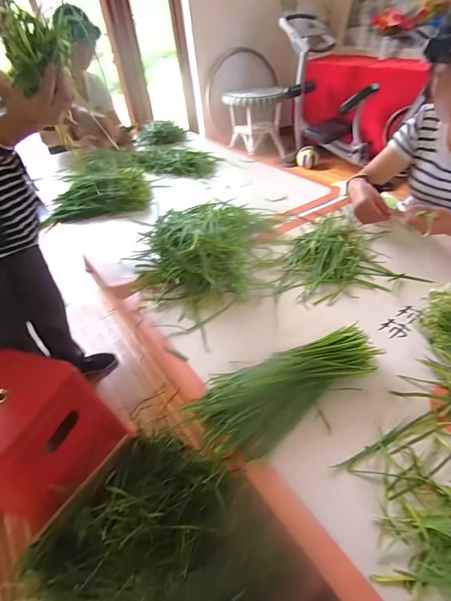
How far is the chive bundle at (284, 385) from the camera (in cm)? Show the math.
Edges: (208, 445), (359, 328)
Physical span ≈ 30.0 cm
Span in the image = sqrt((359 - 208)^2 + (445 - 328)^2) = 191 px
Focal length ≈ 340 px
Distance from the camera = focal length * physical span / span in the image = 340 * 30.0 / 191 = 53.4 cm
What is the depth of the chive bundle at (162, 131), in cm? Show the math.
Edges: (137, 134), (186, 132)
Physical span ≈ 23.3 cm
Span in the image = sqrt((186 - 137)^2 + (134 - 132)^2) = 49 px
Distance from the camera = focal length * physical span / span in the image = 340 * 23.3 / 49 = 161.7 cm
